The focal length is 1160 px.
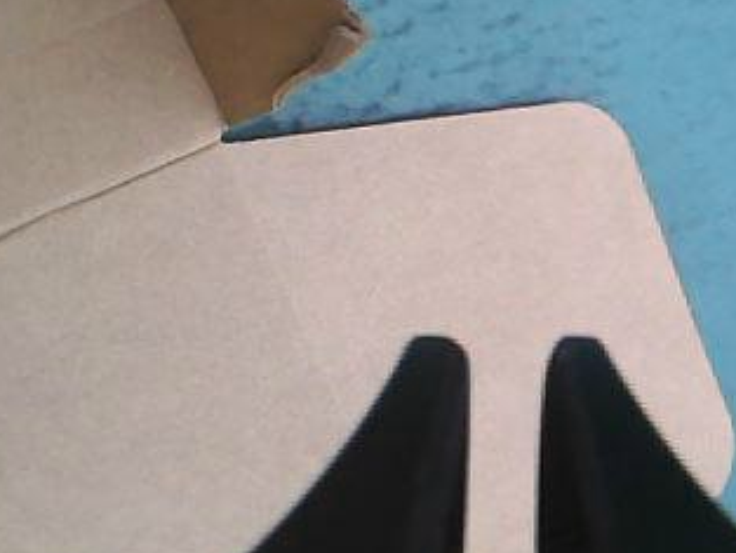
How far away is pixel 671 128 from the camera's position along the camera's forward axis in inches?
12.43

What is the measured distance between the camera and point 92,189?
0.897 feet

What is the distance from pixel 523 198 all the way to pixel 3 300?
12.8 centimetres

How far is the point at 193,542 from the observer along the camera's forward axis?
299mm

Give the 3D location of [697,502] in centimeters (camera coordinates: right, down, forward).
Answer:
(2.5, 1.7, 8.9)

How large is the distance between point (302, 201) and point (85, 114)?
54 millimetres

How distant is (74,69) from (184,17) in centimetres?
2.7

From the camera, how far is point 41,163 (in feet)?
0.882

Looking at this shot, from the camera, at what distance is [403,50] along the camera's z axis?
0.288 metres

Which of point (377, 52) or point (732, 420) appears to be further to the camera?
point (732, 420)

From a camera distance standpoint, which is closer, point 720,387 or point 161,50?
point 161,50

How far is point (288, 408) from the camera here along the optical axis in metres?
0.299

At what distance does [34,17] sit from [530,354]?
0.496ft

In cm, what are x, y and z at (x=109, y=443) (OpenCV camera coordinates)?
(-5.9, 3.8, 28.8)

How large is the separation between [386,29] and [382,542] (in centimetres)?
21.7

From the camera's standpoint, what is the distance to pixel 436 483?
0.301 ft

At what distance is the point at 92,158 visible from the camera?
27.2 centimetres

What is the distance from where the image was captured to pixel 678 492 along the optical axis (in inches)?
3.52

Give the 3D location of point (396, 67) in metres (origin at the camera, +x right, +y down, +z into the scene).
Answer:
(0.007, -0.052, 0.289)

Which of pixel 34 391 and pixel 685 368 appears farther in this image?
pixel 685 368

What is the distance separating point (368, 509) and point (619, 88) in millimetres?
240
